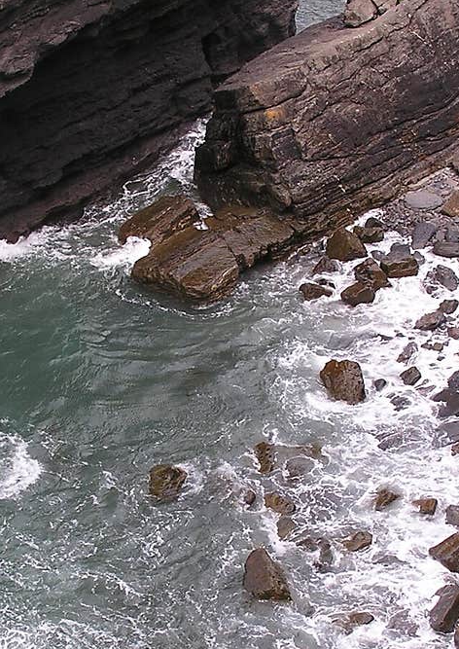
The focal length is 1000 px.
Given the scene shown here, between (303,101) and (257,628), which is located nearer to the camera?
(257,628)

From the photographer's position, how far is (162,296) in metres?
16.1

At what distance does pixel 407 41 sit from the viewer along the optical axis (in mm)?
18268

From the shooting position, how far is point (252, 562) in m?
11.2

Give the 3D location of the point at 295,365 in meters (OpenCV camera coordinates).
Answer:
(0.94, 0.59, 14.47)

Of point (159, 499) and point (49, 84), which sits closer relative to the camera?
point (159, 499)

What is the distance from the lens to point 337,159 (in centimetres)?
1733

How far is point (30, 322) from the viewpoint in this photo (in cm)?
1571

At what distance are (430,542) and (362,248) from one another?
6319mm

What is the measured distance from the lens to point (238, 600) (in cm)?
1101

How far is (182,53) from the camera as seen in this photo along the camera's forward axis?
20309 millimetres

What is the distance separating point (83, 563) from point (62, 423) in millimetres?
2665

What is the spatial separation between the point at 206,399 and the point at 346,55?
7105mm

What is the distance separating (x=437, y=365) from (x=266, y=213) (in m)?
4.38

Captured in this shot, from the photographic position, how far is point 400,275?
16067 mm

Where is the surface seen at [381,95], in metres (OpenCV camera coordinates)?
(2.61, -3.92, 17.87)

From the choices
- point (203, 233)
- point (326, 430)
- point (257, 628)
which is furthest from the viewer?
point (203, 233)

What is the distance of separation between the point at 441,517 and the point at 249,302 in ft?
17.2

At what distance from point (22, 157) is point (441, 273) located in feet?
24.5

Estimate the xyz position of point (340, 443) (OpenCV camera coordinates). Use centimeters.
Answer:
(145, 155, 1308)

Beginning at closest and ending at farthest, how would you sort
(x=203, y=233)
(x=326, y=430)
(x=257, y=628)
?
1. (x=257, y=628)
2. (x=326, y=430)
3. (x=203, y=233)

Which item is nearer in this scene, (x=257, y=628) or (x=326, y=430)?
(x=257, y=628)

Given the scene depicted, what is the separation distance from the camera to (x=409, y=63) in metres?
18.2
